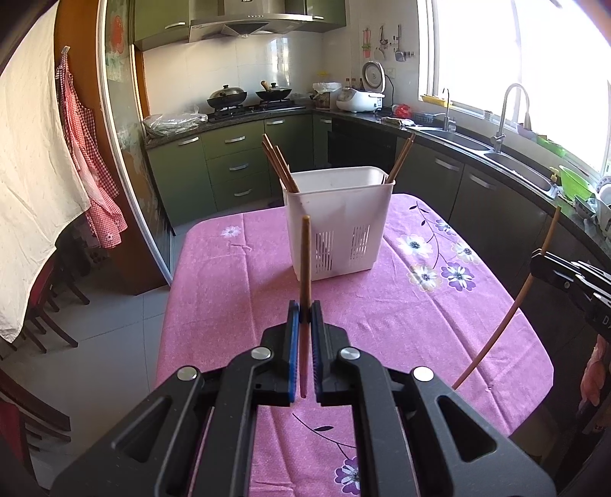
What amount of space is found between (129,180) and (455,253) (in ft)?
4.42

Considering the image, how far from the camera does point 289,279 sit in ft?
1.23

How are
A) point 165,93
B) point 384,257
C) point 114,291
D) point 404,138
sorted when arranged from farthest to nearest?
1. point 165,93
2. point 114,291
3. point 404,138
4. point 384,257

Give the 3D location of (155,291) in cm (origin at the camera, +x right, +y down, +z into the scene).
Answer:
(-94.3, 26.0, 127.1)

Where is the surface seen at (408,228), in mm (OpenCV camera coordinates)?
(225, -49, 470)

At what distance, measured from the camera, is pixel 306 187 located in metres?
0.31

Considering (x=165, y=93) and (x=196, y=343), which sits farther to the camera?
(x=165, y=93)

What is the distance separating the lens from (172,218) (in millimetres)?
1644

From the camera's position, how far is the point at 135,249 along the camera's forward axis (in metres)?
1.05

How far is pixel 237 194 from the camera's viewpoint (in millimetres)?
1795

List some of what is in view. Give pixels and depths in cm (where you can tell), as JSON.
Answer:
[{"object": "dark chopstick", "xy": [304, 264]}, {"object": "counter", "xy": [467, 151], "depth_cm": 73.8}]

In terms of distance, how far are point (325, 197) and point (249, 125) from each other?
5.060ft

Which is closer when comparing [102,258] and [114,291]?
[114,291]

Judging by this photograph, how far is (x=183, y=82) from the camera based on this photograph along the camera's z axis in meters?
1.43

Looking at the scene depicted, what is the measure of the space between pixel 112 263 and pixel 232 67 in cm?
198.8

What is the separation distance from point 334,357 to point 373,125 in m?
1.32

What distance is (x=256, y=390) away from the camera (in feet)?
0.22

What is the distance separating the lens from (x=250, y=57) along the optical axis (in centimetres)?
155.9
